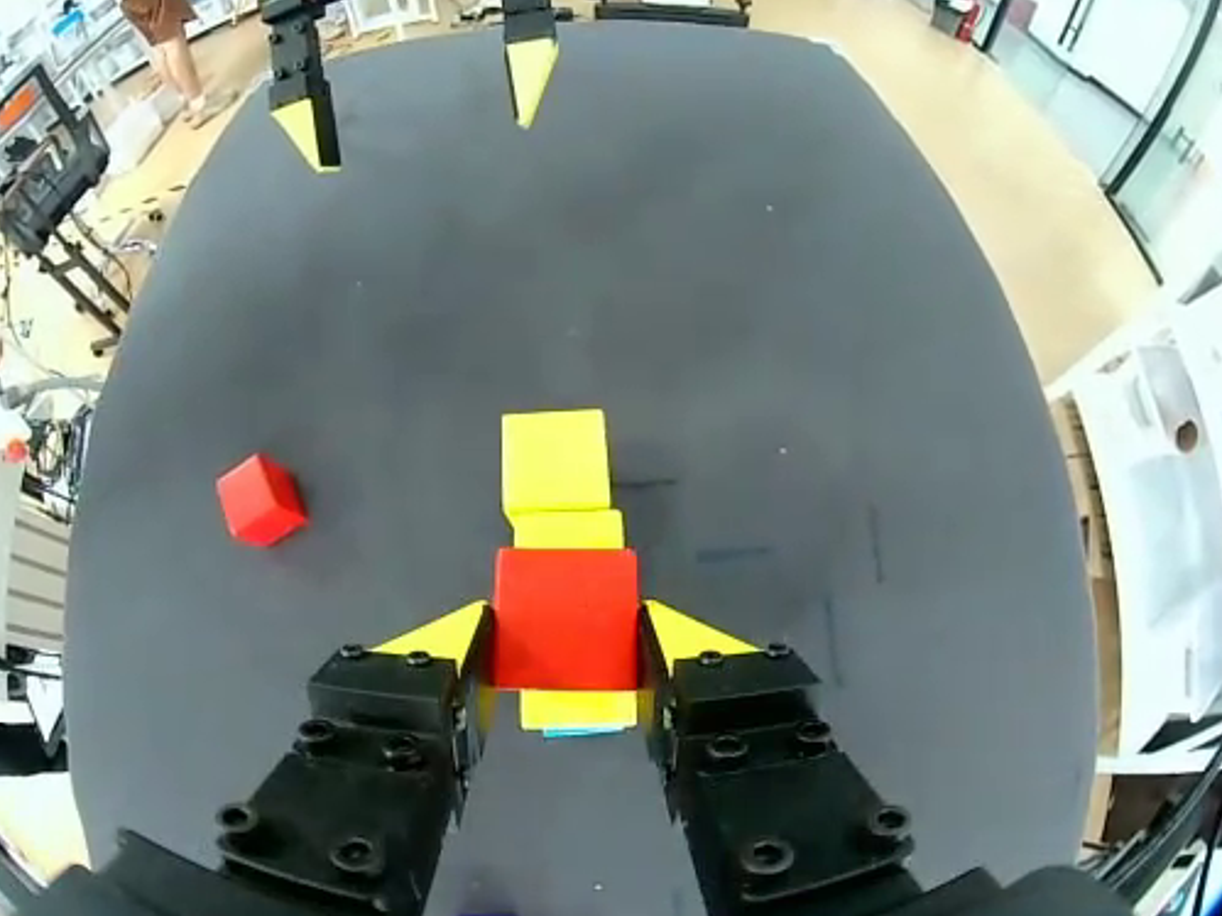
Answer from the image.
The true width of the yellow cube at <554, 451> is 29 millimeters.
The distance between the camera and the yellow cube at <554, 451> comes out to 149 millimeters.
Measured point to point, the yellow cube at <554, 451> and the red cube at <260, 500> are 154 millimeters apart.
